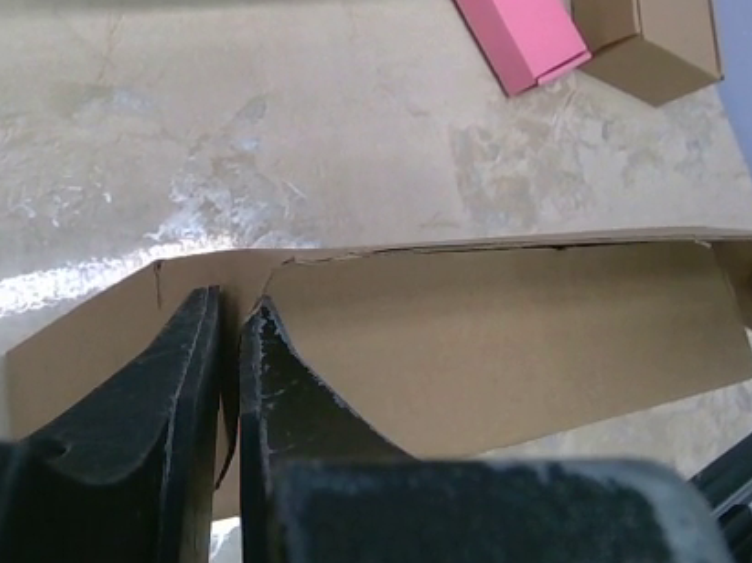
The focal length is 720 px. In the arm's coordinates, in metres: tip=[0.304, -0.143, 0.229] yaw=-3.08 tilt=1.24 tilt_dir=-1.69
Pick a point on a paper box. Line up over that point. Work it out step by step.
Paper box: at (476, 346)
Going straight down, the gripper lands at: (31, 387)
Gap right in the picture ~ 0.111 m
Gap up in the picture ~ 0.004 m
Picture right, in the arm's axes = (cos(yaw), sin(yaw)) = (cos(-3.08), sin(-3.08)) = (-0.998, -0.062)
Picture up, in the arm's axes = (-sin(yaw), cos(yaw)) = (0.062, -0.998)
Move = gap right * picture right + gap up * picture up = 0.111 * (-0.998, -0.062) + 0.004 * (0.062, -0.998) = (-0.111, -0.011) m
New position = tip + move = (0.304, -0.143) + (-0.111, -0.011) = (0.193, -0.154) m
Length of the move = sqrt((-0.111)**2 + (-0.011)**2) = 0.112 m
Already lined up (within 0.02 m)? 0.112 >= 0.02, so no
